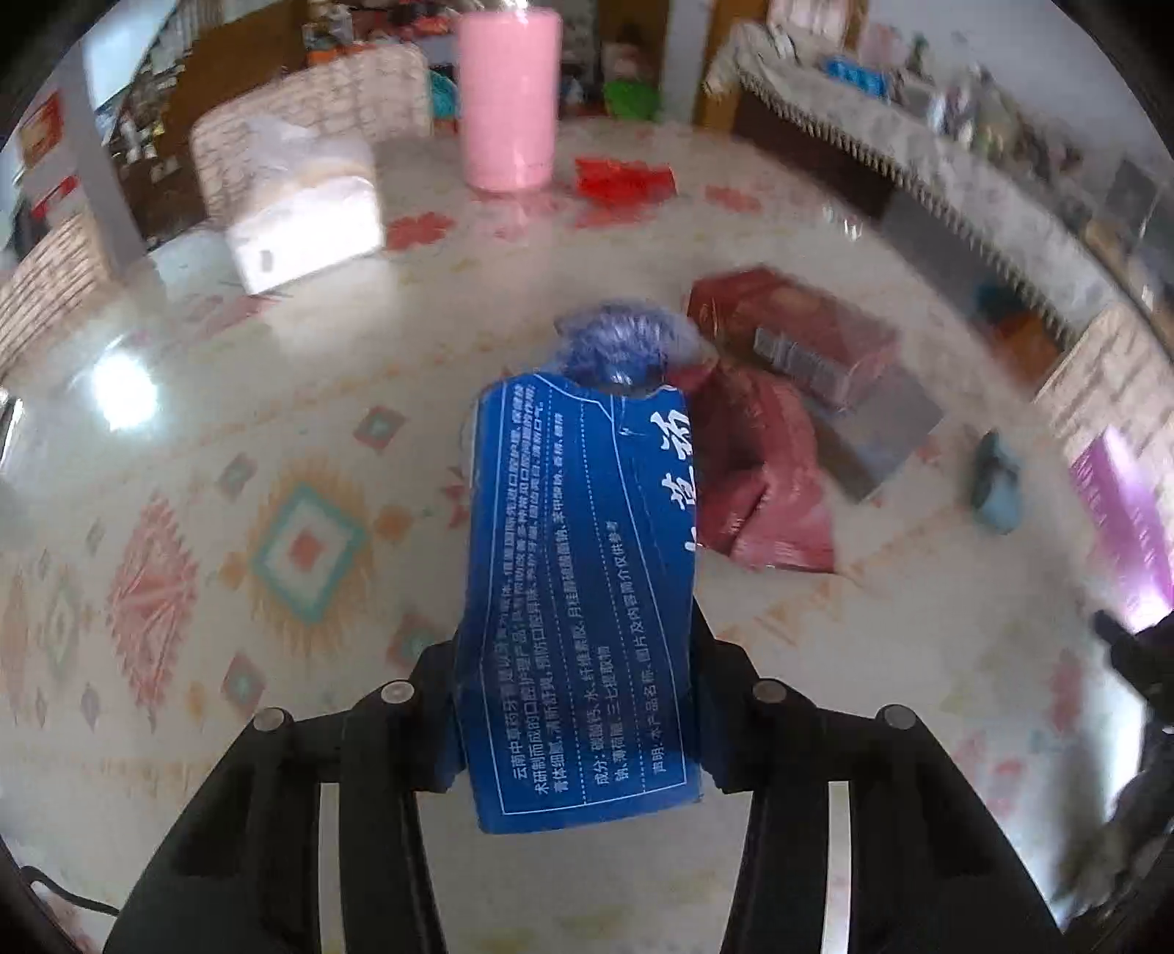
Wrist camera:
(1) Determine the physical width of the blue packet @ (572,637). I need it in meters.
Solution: I'd say 0.048 meters.
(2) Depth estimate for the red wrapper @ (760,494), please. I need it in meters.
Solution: 0.127 meters from the camera.
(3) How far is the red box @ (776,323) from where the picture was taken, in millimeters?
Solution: Looks like 164 millimeters.
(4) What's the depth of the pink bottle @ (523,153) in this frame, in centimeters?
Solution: I'd say 25.0 centimeters.
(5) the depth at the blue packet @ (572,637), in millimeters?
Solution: The blue packet @ (572,637) sits about 87 millimeters away.
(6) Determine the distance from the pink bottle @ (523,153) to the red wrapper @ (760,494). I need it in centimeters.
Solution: My estimate is 28.2 centimeters.
